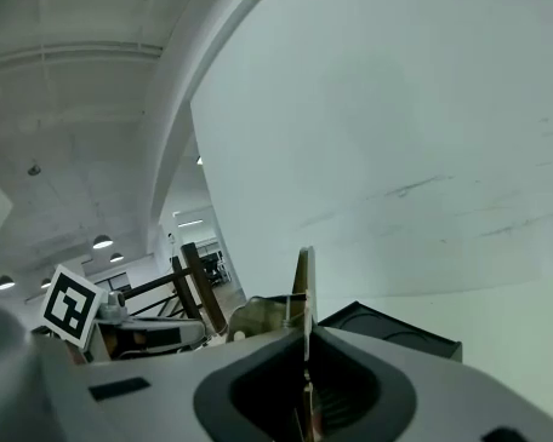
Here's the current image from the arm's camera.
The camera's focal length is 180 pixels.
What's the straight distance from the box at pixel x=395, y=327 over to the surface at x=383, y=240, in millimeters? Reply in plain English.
Measured point to point, the box at pixel x=395, y=327 and the surface at x=383, y=240 are 253 millimeters apart.
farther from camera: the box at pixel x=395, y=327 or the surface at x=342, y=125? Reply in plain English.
When the box at pixel x=395, y=327 and the surface at x=342, y=125 are compared by camera distance, the farther is the surface at x=342, y=125.
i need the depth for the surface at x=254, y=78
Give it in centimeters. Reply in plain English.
Seen from the camera, the surface at x=254, y=78 lies at a depth of 68.4 centimeters.
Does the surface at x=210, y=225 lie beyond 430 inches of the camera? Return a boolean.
false
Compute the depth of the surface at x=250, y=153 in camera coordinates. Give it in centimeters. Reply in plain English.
In camera coordinates, the surface at x=250, y=153 has a depth of 78.0 centimeters.
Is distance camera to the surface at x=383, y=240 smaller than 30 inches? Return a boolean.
true
